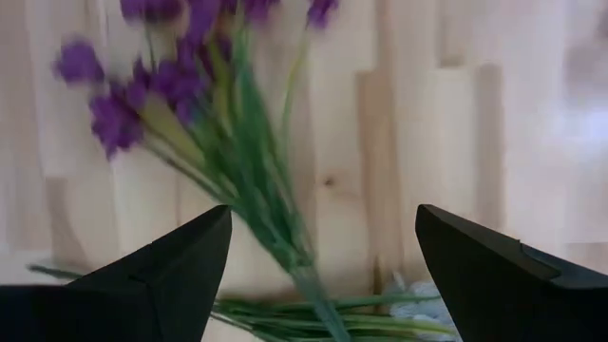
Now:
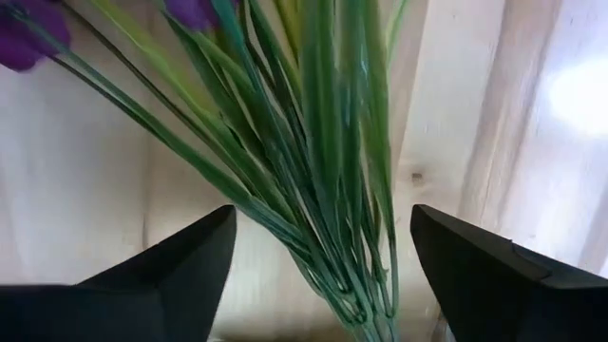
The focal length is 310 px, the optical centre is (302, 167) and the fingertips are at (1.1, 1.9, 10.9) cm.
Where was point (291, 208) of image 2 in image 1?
[246, 203]
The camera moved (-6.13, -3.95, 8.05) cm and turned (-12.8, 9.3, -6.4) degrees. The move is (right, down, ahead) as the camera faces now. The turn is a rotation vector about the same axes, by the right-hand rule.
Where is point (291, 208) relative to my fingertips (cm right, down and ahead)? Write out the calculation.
In image 1: (246, 203)
Lens distortion: small
Corrected for the turn = (246, 203) rotated by (12.8, -9.3, 6.4) degrees = (192, 124)
Parallax in x = 192 - 291 = -99 px
Pixels from centre = 192 - 302 = -110 px
Depth = (focal length * move right - pixels from centre * move ahead) / parallax = (310 * (-6.13) - (-110) * 8.05) / (-99) = (-1900.3 - (-885.5)) / (-99) = -1014.8 / (-99) = 10.3 cm
Right of the camera = (x - centre x) * depth / focal length = (291 - 302) * 10.3 / 310 = -0.4 cm
Down from the camera = (y - centre y) * depth / focal length = (208 - 167) * 10.3 / 310 = 1.4 cm
From the fingertips = (right, down, depth) - fingertips = (-0.4, 1.4, 10.3) - (1.1, 1.9, 10.9) = (-1.5, -0.5, -0.6) cm
Would the fingertips close on that exact spot? yes
